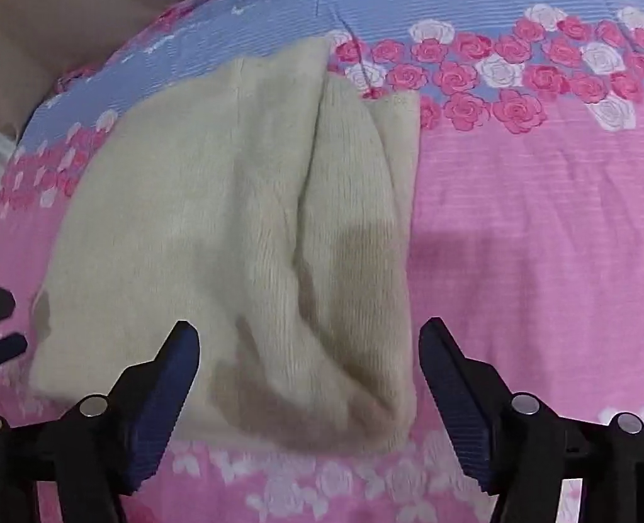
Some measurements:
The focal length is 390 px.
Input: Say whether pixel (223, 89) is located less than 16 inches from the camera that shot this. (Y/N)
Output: Y.
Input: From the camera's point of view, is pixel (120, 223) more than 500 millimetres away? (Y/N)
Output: N.
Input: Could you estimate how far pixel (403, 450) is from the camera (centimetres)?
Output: 17.2 centimetres.
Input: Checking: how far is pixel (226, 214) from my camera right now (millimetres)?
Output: 199 millimetres.
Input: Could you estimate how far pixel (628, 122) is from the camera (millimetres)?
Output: 181 millimetres.
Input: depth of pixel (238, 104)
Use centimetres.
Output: 20.3 centimetres.
